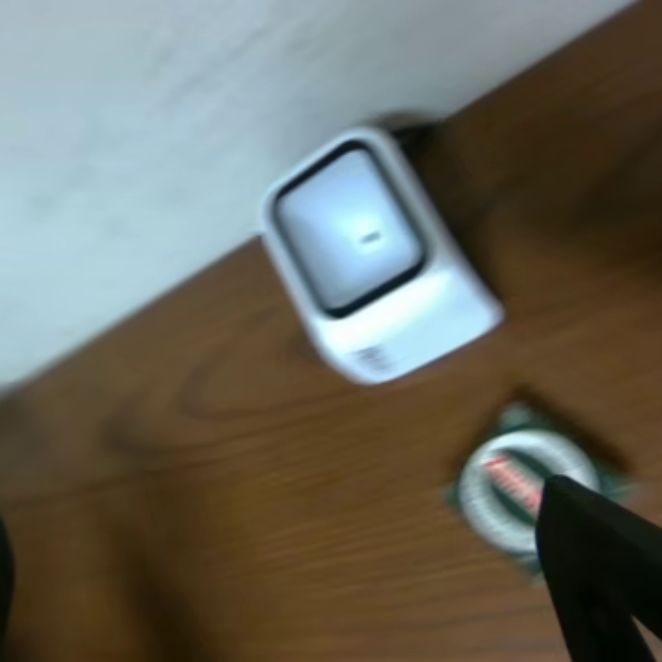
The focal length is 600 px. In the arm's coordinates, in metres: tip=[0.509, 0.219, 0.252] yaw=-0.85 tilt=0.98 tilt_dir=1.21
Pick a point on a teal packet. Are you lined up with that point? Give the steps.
Teal packet: at (532, 449)
Where the gripper would land if lowered vertically: (554, 568)
Gap right in the image ~ -0.001 m
Gap up in the image ~ 0.058 m
Image right, in the arm's axes = (cos(yaw), sin(yaw)) = (cos(-0.85), sin(-0.85)) = (0.660, -0.751)
Image up, in the arm's axes = (-sin(yaw), cos(yaw)) = (0.751, 0.660)
Move = gap right * image right + gap up * image up = -0.001 * (0.660, -0.751) + 0.058 * (0.751, 0.660) = (0.043, 0.039) m
New position = tip + move = (0.509, 0.219) + (0.043, 0.039) = (0.552, 0.258) m
Length of the move = sqrt(0.043**2 + 0.039**2) = 0.058 m
Lined up (within 0.02 m)? 0.058 >= 0.02, so no
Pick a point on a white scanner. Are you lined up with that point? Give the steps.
White scanner: at (394, 300)
Where the gripper would land if lowered vertically: (554, 568)
Gap right in the image ~ -0.043 m
Gap up in the image ~ 0.128 m
Image right, in the arm's axes = (cos(yaw), sin(yaw)) = (cos(-0.85), sin(-0.85)) = (0.660, -0.751)
Image up, in the arm's axes = (-sin(yaw), cos(yaw)) = (0.751, 0.660)
Move = gap right * image right + gap up * image up = -0.043 * (0.660, -0.751) + 0.128 * (0.751, 0.660) = (0.068, 0.117) m
New position = tip + move = (0.509, 0.219) + (0.068, 0.117) = (0.577, 0.336) m
Length of the move = sqrt(0.068**2 + 0.117**2) = 0.135 m
Lined up (within 0.02 m)? 0.135 >= 0.02, so no
